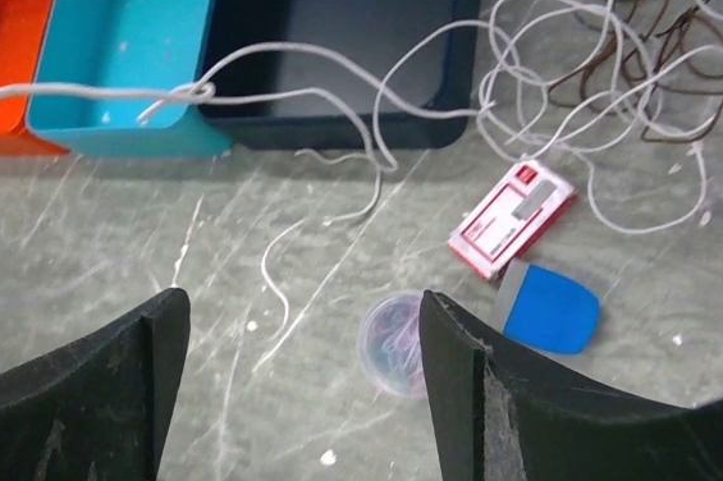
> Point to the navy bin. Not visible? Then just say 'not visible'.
column 374, row 7
